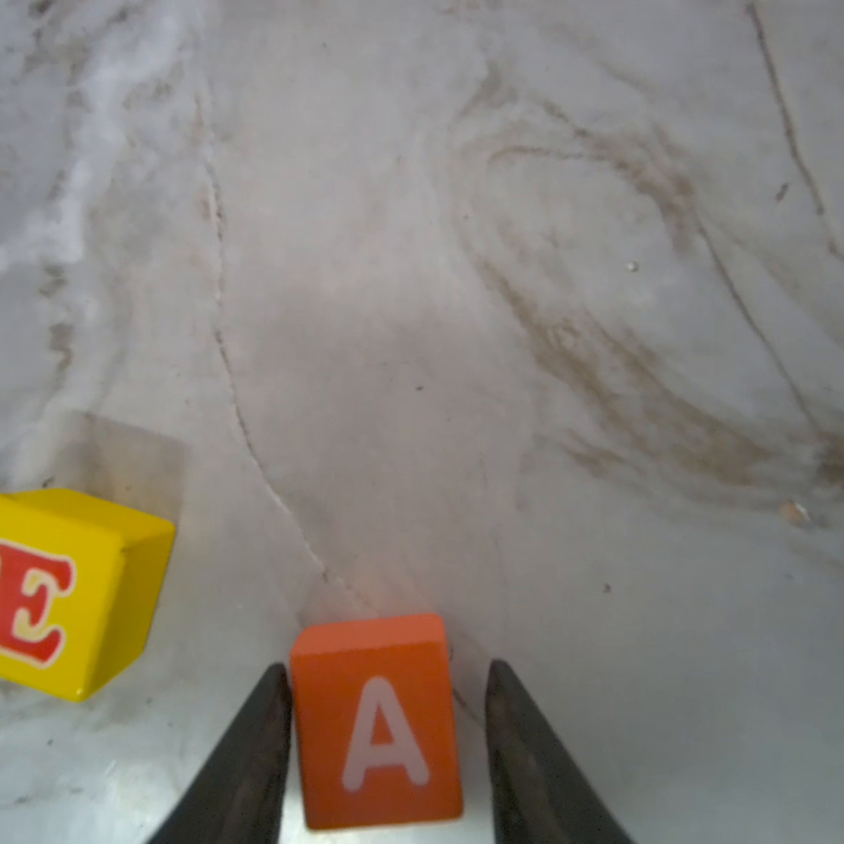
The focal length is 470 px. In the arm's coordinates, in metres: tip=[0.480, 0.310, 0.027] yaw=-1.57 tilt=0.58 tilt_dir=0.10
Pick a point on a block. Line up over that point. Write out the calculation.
Block: at (378, 724)
Going straight down, the gripper lands at: (391, 688)
Gap right in the image ~ -0.001 m
Gap up in the image ~ -0.001 m
Image right, in the arm's axes = (cos(yaw), sin(yaw)) = (cos(-1.57), sin(-1.57)) = (0.001, -1.000)
Image up, in the arm's axes = (-sin(yaw), cos(yaw)) = (1.000, 0.001)
Move = gap right * image right + gap up * image up = -0.001 * (0.001, -1.000) + (-0.001) * (1.000, 0.001) = (-0.001, 0.001) m
Target = tip + move = (0.480, 0.310) + (-0.001, 0.001) = (0.479, 0.311) m
Length of the move = sqrt((-0.001)**2 + 0.001**2) = 0.001 m
Lined up to begin with (within 0.02 m)? 0.001 < 0.02, so yes
